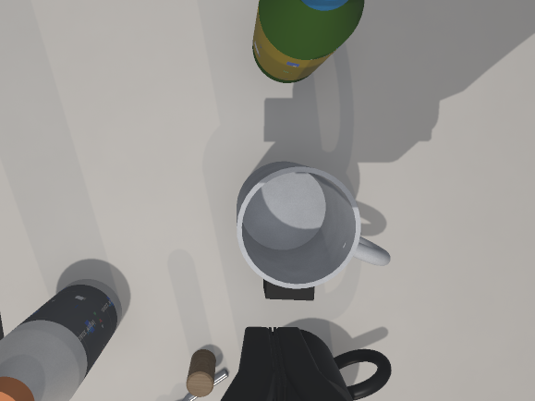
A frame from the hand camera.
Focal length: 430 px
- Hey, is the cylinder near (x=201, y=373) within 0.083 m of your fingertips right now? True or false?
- false
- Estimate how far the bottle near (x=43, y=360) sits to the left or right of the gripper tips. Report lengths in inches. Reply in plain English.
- The side-to-side move that centers the gripper on the bottle near (x=43, y=360) is 4.9 in left.
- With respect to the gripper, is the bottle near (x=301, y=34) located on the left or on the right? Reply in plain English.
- Relative to the gripper, the bottle near (x=301, y=34) is on the right.
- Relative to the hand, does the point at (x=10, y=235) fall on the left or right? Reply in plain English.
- For alignment with the point at (x=10, y=235), the direction of travel is left.
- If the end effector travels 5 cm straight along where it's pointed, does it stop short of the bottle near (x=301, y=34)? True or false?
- true
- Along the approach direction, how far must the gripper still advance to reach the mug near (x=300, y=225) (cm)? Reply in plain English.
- Only counting the approach direction, the mug near (x=300, y=225) is forward of the fingertip plane by 20.2 cm.
